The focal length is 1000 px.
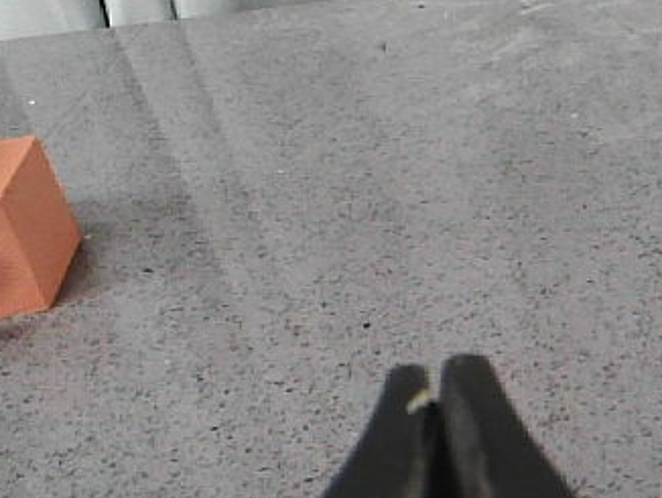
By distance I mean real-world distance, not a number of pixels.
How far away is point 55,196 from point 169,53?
0.26 meters

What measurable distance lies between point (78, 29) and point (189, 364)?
47.0 centimetres

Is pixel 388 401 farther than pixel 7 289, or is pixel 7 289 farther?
pixel 7 289

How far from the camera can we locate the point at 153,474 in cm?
37.0

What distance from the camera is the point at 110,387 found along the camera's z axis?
0.42 meters

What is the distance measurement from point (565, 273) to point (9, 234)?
0.24 meters

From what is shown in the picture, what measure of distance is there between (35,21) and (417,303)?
527 mm

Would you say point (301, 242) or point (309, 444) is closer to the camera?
point (309, 444)

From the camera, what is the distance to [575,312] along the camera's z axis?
1.280 ft

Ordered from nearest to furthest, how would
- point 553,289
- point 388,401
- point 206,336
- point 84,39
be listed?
point 388,401
point 553,289
point 206,336
point 84,39

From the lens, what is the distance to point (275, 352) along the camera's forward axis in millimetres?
412

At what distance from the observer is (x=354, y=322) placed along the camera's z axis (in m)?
0.42

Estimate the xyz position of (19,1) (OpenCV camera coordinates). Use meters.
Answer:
(-0.246, -0.197, 0.813)

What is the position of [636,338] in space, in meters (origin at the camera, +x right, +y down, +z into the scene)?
(0.114, 0.034, 0.370)

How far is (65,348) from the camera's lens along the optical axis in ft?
1.46

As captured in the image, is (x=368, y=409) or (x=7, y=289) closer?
(x=368, y=409)

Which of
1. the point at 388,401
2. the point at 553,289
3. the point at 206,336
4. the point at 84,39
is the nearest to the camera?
the point at 388,401

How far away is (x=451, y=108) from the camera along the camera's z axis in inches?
22.23

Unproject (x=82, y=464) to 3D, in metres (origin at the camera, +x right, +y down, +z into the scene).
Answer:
(-0.089, 0.077, 0.383)

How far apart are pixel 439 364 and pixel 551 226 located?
10.1cm

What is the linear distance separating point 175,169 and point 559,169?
8.56 inches

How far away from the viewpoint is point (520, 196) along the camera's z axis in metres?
0.47

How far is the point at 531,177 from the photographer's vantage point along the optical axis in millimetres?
482
